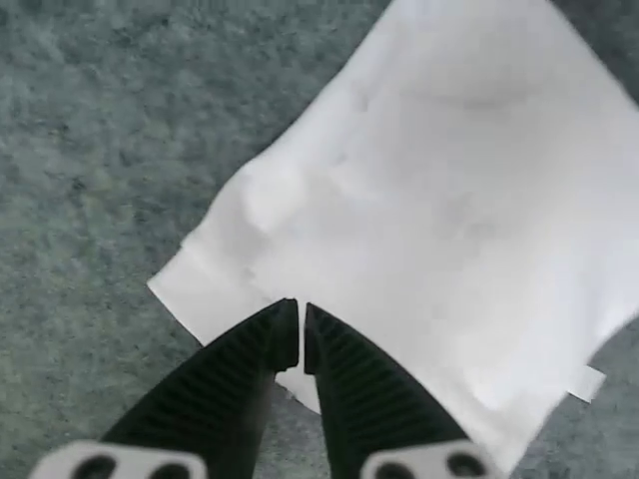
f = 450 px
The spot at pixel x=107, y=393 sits 0.24 m from the camera.
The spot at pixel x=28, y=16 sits 0.18 m from the camera.
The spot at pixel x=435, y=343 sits 0.22 m from the camera.
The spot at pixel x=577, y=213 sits 0.21 m from the camera.
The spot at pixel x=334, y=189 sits 0.20 m from the camera.
